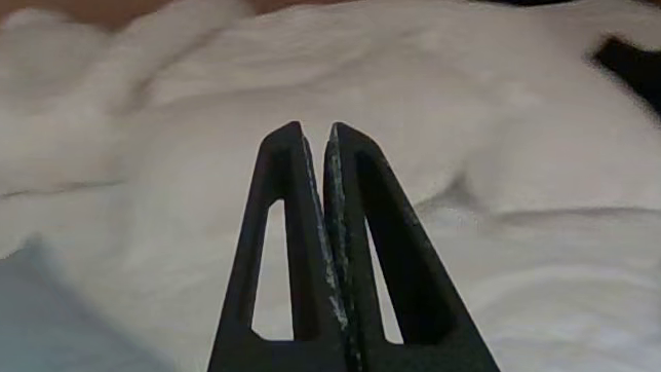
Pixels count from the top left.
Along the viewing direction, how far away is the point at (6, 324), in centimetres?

approx. 72.9 centimetres

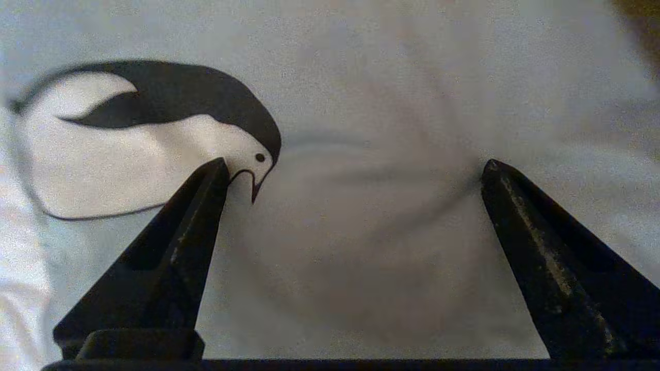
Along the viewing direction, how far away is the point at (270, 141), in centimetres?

approx. 12.0 centimetres

